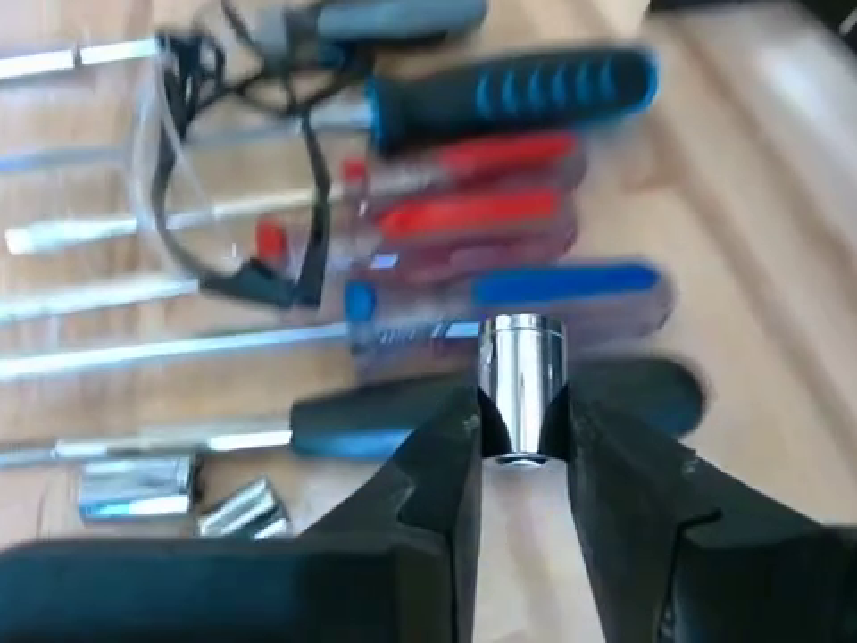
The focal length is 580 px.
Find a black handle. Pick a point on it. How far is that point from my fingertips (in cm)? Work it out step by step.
Where the fingertips would meet: pixel (516, 420), depth ≈ 10.9 cm
Black handle: pixel (561, 88), depth ≈ 22.3 cm
Ahead = object depth - fingertip depth = 22.3 - 10.9 = 11.4 cm
Right of the fingertips ≈ 2.9 cm
Down from the fingertips ≈ -10.8 cm
Total distance = √(ahead² + right² + down²) = √(11.4² + 2.9² + (-10.8)²) = 16.0 cm
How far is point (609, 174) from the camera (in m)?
0.243
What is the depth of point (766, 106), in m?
0.282
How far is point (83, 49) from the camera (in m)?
0.234
